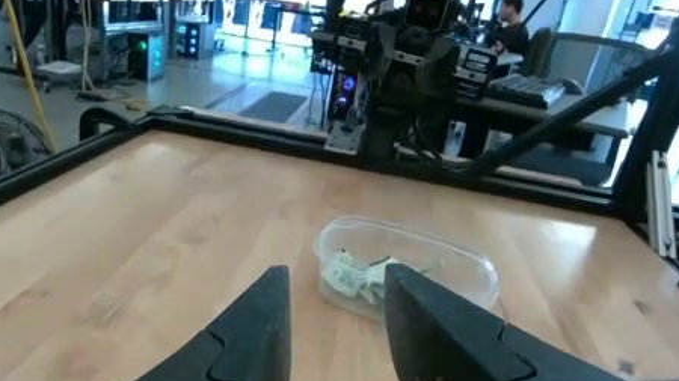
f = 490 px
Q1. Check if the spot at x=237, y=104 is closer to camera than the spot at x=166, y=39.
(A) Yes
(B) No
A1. A

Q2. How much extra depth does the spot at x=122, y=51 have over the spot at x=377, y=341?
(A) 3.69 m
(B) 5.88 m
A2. A

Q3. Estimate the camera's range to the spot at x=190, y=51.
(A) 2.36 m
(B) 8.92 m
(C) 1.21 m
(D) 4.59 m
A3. D

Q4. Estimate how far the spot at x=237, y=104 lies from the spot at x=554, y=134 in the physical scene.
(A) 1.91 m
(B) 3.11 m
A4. B

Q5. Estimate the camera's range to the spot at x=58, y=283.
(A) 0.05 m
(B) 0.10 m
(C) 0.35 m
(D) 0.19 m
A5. C

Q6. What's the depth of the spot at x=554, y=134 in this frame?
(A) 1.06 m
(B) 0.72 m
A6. B

